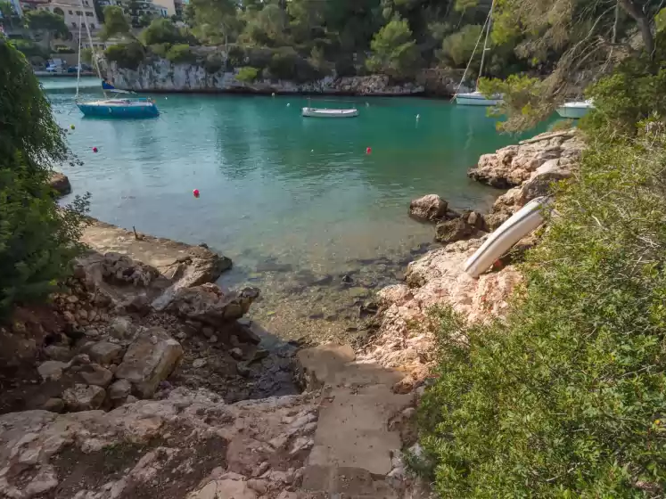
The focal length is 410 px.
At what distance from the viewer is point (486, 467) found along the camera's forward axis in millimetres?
3132

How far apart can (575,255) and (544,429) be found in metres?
2.30

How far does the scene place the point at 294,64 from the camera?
59.0 m

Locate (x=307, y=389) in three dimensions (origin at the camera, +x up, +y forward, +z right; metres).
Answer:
(-2.71, 7.97, -0.50)

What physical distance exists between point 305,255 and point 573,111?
30.9m

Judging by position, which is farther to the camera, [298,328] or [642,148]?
[298,328]

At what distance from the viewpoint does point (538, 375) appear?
10.5 ft

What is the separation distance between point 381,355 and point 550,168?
11328 mm

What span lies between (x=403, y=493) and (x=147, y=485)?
9.34 ft

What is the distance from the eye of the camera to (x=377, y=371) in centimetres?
775

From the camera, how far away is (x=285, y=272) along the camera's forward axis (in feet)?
43.2

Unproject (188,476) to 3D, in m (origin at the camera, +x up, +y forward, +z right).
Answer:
(-2.65, 4.83, -1.69)

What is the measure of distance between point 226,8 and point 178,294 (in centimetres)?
6476

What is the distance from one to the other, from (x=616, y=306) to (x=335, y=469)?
3.45m

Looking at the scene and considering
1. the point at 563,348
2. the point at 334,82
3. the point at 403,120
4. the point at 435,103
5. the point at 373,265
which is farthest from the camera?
the point at 334,82

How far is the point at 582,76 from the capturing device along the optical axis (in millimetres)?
13721

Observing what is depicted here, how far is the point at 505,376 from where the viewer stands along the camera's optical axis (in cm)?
359

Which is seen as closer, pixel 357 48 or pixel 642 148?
pixel 642 148

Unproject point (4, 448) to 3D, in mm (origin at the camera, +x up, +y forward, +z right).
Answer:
(-2269, 4724, -3747)

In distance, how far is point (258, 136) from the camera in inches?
1315

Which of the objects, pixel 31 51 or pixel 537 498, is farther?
pixel 31 51

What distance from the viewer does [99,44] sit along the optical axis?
64722 millimetres

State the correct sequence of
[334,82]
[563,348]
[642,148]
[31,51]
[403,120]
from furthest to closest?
[31,51], [334,82], [403,120], [642,148], [563,348]
